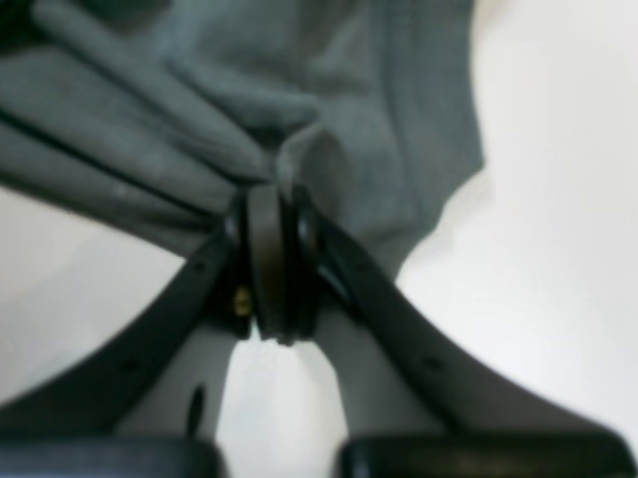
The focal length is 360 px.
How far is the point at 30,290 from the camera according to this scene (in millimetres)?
137

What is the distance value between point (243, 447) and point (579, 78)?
0.186 m

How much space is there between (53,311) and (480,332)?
168 mm

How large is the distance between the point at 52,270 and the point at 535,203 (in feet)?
0.617

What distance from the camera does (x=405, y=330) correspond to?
66 mm

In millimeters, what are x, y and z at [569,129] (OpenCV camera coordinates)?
(89, -39, 139)

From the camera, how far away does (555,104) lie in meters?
0.138

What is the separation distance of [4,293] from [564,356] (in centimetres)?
22.0

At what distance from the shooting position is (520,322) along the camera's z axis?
0.467ft

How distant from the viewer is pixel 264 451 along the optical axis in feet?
0.468

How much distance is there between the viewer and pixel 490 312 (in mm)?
142

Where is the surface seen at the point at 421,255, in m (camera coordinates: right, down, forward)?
(0.037, 0.006, 0.136)

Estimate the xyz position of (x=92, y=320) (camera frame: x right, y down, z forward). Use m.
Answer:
(-0.091, 0.033, 0.139)

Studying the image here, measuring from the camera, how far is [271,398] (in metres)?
0.142

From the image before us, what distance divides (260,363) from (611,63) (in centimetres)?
16.8

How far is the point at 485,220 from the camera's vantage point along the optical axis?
0.139 m

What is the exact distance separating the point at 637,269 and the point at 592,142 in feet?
0.162

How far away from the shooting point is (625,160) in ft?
0.459
